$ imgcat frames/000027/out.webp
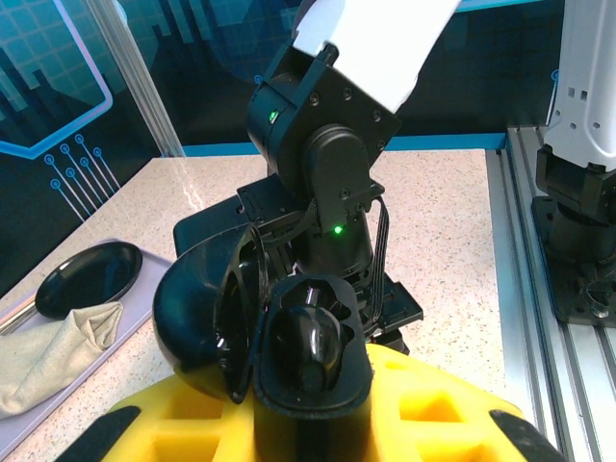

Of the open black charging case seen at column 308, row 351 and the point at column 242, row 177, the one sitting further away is the point at column 242, row 177.
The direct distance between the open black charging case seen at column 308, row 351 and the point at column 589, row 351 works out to 39.7 cm.
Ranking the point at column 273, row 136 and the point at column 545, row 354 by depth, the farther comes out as the point at column 545, row 354.
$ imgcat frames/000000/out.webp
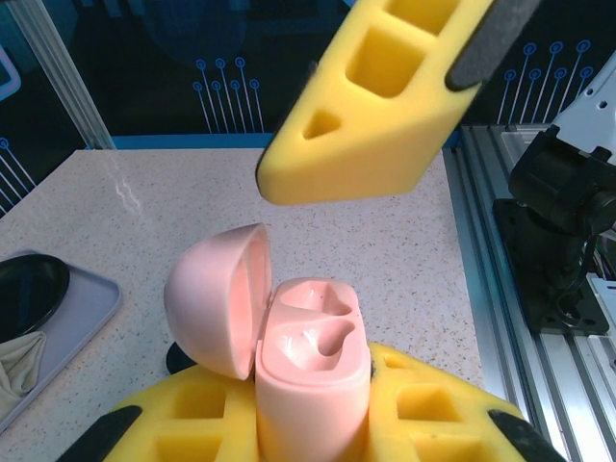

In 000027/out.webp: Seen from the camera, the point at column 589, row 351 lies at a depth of 34.2 cm.
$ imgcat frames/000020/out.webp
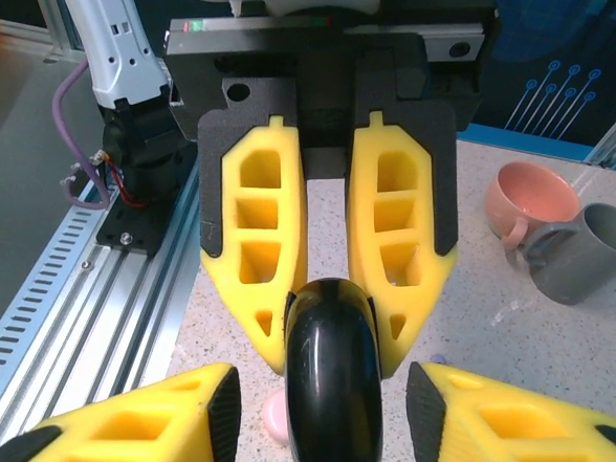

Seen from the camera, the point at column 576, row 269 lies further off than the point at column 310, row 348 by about 39.8 cm.
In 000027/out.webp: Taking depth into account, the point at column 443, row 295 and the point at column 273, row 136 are 30.8 cm apart.
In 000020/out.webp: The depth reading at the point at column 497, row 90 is 73.1 cm.
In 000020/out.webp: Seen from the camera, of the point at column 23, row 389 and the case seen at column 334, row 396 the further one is the point at column 23, row 389.
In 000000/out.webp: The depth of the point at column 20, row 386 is 36.0 cm.
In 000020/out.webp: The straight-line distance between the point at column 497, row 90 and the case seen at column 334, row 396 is 79.0 cm.
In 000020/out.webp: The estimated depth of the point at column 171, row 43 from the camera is 11.5 cm.
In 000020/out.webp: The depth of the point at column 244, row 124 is 10.8 cm.
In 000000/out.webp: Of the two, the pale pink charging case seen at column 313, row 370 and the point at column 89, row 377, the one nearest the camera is the pale pink charging case seen at column 313, row 370.
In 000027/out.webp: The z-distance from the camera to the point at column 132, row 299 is 51.0 cm.
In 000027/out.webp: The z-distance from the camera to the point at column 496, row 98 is 63.6 cm.
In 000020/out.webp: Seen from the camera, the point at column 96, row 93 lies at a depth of 40.3 cm.
